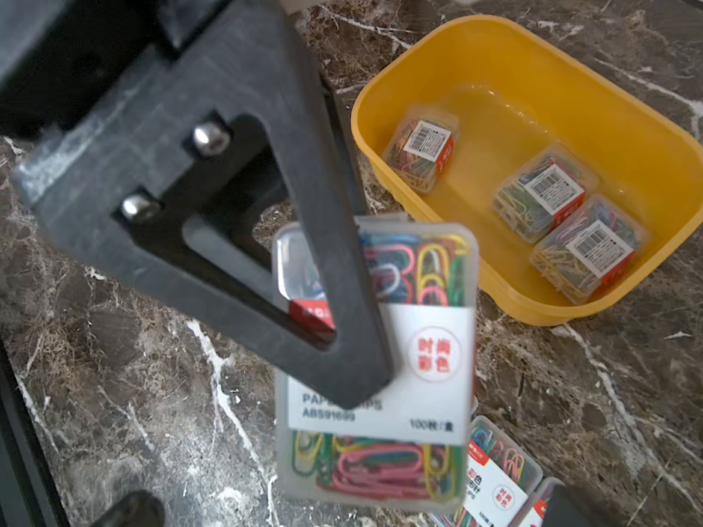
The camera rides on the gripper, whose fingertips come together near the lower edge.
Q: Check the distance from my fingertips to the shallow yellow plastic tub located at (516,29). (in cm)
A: It's 36.3 centimetres.
